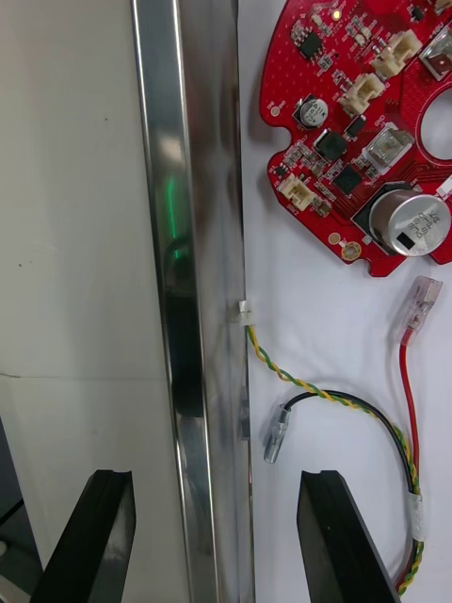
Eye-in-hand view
the point at (347, 310) rearward offset from the point at (373, 117) (mm) ... 23
the point at (431, 214)–the point at (373, 117) distance (mm) ... 31
estimated 3D distance, the point at (285, 445) to the point at (436, 191) (mm) ... 102
the point at (431, 214) z-depth (mm) ... 94
the point at (436, 191) z-depth (mm) ... 106
